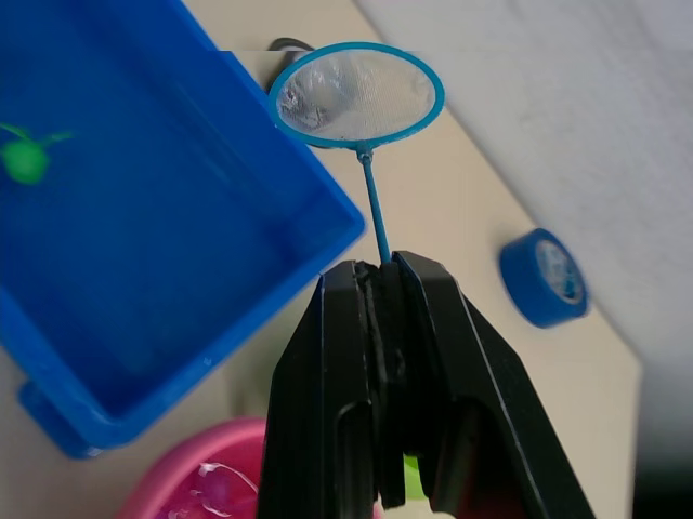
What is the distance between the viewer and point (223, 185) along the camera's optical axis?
303 mm

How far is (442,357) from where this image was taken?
0.197ft

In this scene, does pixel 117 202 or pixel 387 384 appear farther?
pixel 117 202

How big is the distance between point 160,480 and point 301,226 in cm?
18.6

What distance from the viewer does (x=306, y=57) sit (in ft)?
0.65

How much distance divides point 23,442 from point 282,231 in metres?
0.19

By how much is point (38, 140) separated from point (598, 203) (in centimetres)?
66.8

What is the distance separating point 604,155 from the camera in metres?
0.59

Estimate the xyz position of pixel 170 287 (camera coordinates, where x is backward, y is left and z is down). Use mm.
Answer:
(-251, 105, 18)

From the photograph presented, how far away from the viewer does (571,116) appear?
0.59 meters

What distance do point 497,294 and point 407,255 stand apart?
0.43m

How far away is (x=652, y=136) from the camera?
544 millimetres

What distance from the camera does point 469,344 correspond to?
6.2 cm

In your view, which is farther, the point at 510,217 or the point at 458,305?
the point at 510,217

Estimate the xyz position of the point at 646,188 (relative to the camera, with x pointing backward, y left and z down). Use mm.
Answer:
(-578, -413, -93)

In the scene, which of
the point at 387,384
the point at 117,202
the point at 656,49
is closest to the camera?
the point at 387,384

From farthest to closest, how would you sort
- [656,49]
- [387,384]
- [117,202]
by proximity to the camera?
1. [656,49]
2. [117,202]
3. [387,384]

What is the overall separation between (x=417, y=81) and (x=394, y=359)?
0.547 ft

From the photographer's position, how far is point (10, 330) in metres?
0.16

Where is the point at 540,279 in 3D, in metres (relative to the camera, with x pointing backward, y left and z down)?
(-0.492, -0.225, 0.027)

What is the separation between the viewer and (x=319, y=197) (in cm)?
29.9

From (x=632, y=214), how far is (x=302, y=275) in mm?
561

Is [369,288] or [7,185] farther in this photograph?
[7,185]
